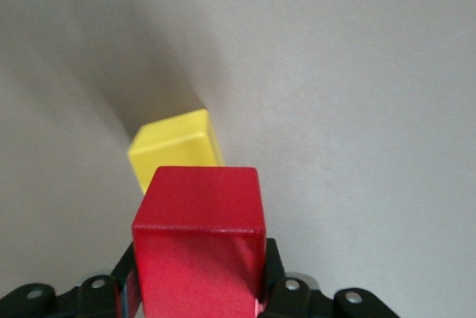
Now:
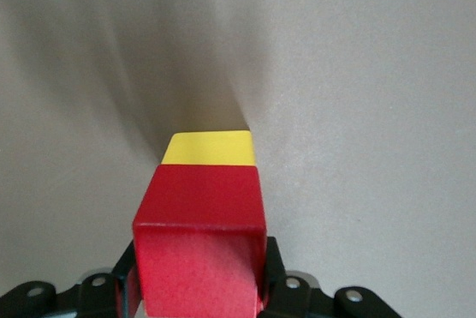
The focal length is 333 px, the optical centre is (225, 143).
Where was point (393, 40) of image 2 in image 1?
[307, 1]
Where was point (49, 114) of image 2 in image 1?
[40, 134]
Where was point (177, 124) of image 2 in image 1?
[147, 117]
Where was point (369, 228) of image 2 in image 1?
[341, 172]
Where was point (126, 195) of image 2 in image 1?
[121, 190]
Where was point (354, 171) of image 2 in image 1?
[310, 123]
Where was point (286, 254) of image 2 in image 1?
[274, 213]
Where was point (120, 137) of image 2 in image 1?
[103, 140]
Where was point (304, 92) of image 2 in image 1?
[245, 63]
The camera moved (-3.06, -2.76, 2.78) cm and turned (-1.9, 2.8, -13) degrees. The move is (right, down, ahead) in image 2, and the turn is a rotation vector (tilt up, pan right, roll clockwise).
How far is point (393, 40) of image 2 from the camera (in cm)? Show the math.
In image 1: (307, 1)
Lens distortion: small
With the camera's turn undone = (307, 1) rotated by (1.9, -2.8, 13) degrees = (322, 10)
Shift in x = 322 - 393 = -71 px
Pixels from centre = 322 - 225 = 97 px
Depth = (focal length * move right - pixels from centre * move ahead) / shift = (333 * (-3.06) - 97 * 2.78) / (-71) = (-1018.98 - 269.66) / (-71) = -1288.64 / (-71) = 18.1 cm
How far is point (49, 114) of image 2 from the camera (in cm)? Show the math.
In image 1: (40, 134)
Lens distortion: small
With the camera's turn undone = (40, 134) rotated by (1.9, -2.8, 13) degrees = (26, 78)
Shift in y = 78 - 114 = -36 px
Pixels from centre = 78 - 143 = -65 px
Depth = (focal length * move down - pixels from centre * move ahead) / shift = (333 * (-2.76) - (-65) * 2.78) / (-36) = (-919.08 - (-180.7)) / (-36) = -738.38 / (-36) = 20.5 cm
